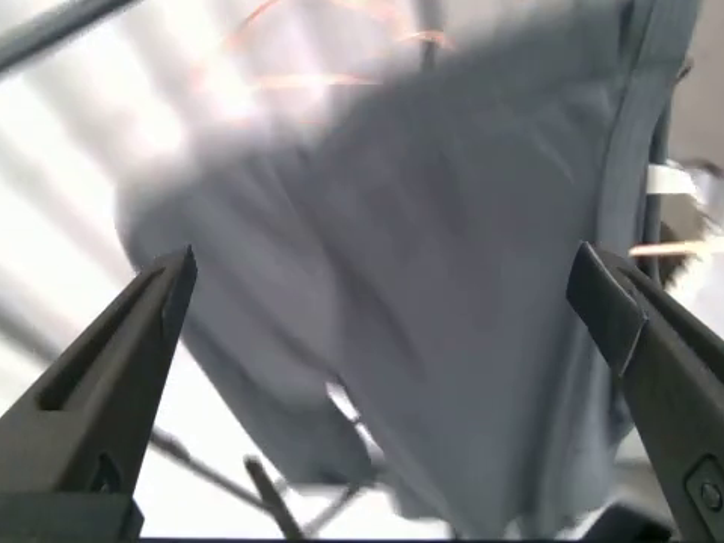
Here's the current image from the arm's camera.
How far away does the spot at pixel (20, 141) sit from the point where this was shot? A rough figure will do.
100 centimetres
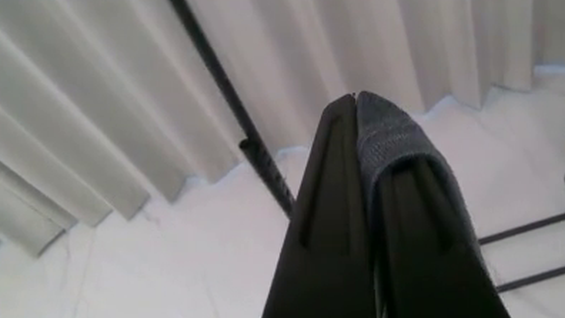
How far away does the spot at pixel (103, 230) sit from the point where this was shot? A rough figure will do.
184 centimetres
